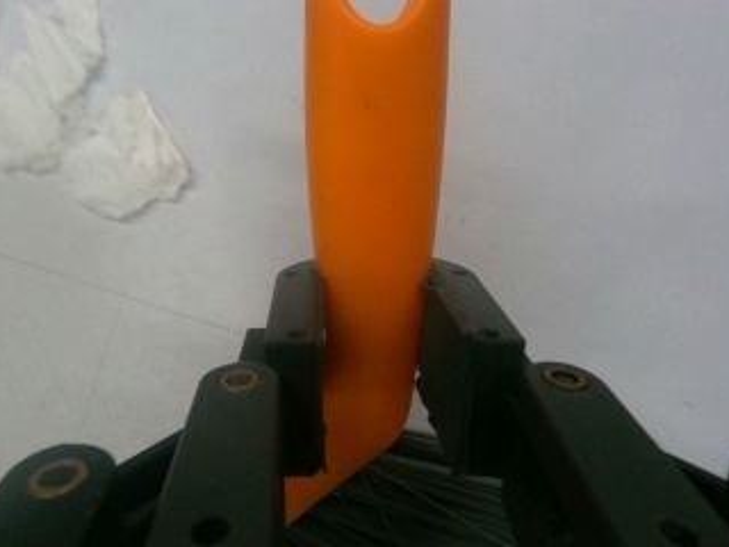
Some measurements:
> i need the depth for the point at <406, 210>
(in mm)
approx. 87 millimeters
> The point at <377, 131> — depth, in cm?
approx. 8.1 centimeters
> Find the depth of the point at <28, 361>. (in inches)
approx. 7.2 inches
